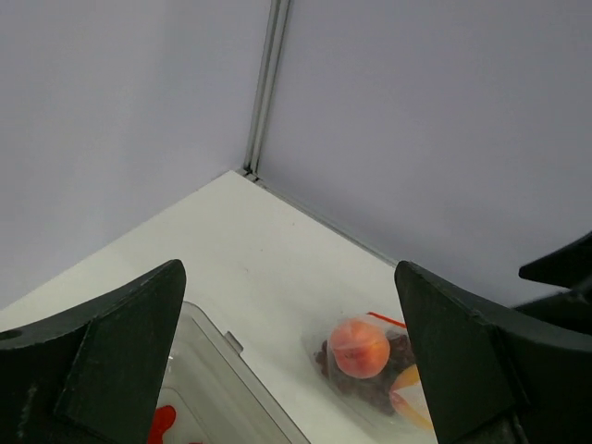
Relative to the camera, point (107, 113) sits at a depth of 51.4 centimeters.
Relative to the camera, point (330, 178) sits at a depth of 85.4 centimeters.
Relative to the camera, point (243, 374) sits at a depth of 45.6 centimeters.
